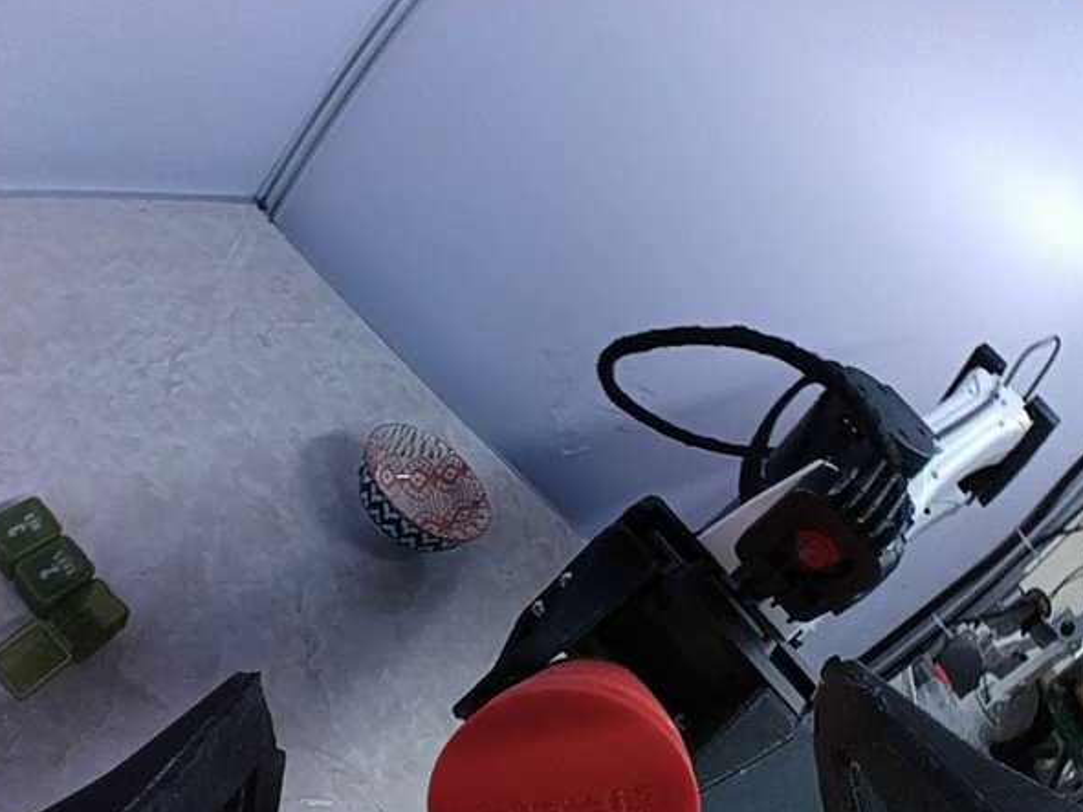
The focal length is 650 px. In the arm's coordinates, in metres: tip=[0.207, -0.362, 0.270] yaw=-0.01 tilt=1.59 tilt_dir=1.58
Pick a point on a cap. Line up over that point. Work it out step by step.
Cap: at (563, 754)
Spot straight below the gripper: (457, 775)
Gap right in the image ≈ 0.013 m
Gap up in the image ≈ 0.002 m
Image right, in the arm's axes = (cos(yaw), sin(yaw)) = (cos(-0.01), sin(-0.01)) = (1.000, -0.010)
Image up, in the arm's axes = (-sin(yaw), cos(yaw)) = (0.010, 1.000)
Move = gap right * image right + gap up * image up = 0.013 * (1.000, -0.010) + 0.002 * (0.010, 1.000) = (0.013, 0.002) m
Goal = tip + move = (0.207, -0.362) + (0.013, 0.002) = (0.220, -0.360) m
Distance to move = sqrt(0.013^2 + 0.002^2) = 0.013 m
Already lined up (within 0.02 m)? 0.013 < 0.02, so yes
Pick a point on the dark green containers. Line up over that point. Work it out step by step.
Dark green containers: at (50, 583)
Spot straight below the gripper: (457, 775)
Gap right in the image ≈ -0.129 m
Gap up in the image ≈ 0.122 m
Image right, in the arm's axes = (cos(yaw), sin(yaw)) = (cos(-0.01), sin(-0.01)) = (1.000, -0.010)
Image up, in the arm's axes = (-sin(yaw), cos(yaw)) = (0.010, 1.000)
Move = gap right * image right + gap up * image up = -0.129 * (1.000, -0.010) + 0.122 * (0.010, 1.000) = (-0.128, 0.123) m
Goal = tip + move = (0.207, -0.362) + (-0.128, 0.123) = (0.079, -0.239) m
Distance to move = sqrt((-0.128)^2 + 0.123^2) = 0.178 m
Already lined up (within 0.02 m)? 0.178 >= 0.02, so no
